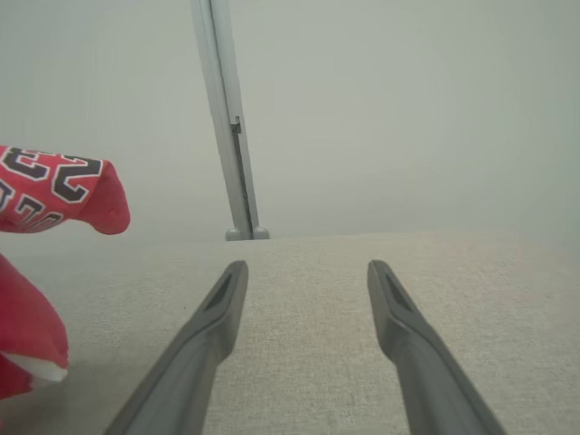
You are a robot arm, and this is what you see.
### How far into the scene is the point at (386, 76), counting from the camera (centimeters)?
It's 62.2 cm away.

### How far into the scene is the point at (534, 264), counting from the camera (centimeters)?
It's 32.3 cm away.

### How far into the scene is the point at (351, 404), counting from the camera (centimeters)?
It's 18.4 cm away.

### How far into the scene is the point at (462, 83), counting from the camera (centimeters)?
It's 61.8 cm away.

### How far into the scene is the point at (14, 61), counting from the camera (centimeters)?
It's 63.5 cm away.

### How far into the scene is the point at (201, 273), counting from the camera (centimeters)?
It's 34.4 cm away.

